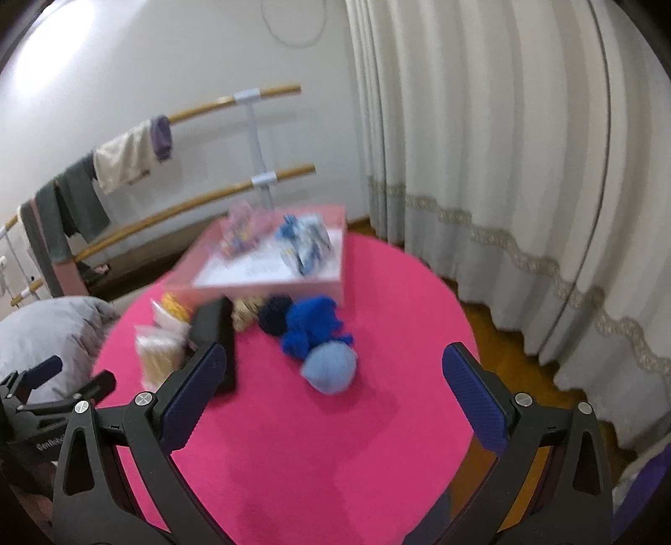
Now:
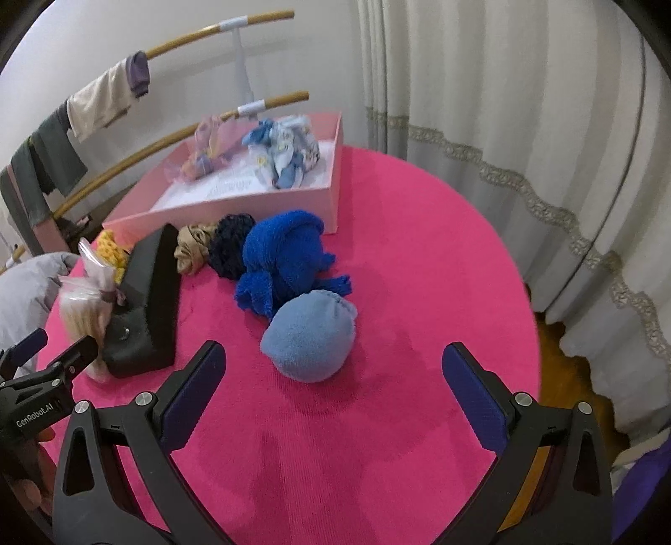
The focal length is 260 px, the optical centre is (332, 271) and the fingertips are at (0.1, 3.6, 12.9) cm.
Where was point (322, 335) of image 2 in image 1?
[338, 365]
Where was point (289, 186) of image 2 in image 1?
[310, 271]
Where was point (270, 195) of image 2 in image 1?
[301, 283]
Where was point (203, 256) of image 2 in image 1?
[253, 320]
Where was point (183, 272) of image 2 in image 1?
[238, 329]
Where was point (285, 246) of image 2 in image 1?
[315, 317]
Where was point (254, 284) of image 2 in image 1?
[295, 339]
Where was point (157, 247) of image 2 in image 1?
[219, 312]
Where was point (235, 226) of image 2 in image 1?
[279, 303]
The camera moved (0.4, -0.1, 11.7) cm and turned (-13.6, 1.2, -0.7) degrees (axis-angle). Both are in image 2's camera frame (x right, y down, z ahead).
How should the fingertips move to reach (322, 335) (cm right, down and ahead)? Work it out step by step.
Match in image 1: (338, 365)
Lens distortion: too large to triangulate
Depth ≈ 12.4 cm
Right of the camera = (x − centre x) × depth ÷ focal length = (322 − 332) × 12.4 ÷ 260 = -0.5 cm
Down from the camera = (y − centre y) × depth ÷ focal length = (335 − 271) × 12.4 ÷ 260 = 3.1 cm
Offset = (right, down, depth) − fingertips = (-0.5, 3.1, 12.4) − (0.1, 3.6, 12.9) = (-0.6, -0.5, -0.5) cm
Between the fingers? yes
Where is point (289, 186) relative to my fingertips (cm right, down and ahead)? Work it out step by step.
Match in image 1: (310, 271)
Lens distortion: too large to triangulate
Depth ≈ 25.3 cm
Right of the camera ≈ -4.3 cm
Down from the camera ≈ -8.7 cm
Offset = (right, down, depth) − fingertips = (-4.3, -8.7, 25.3) − (0.1, 3.6, 12.9) = (-4.4, -12.3, 12.4) cm
Between the fingers? no
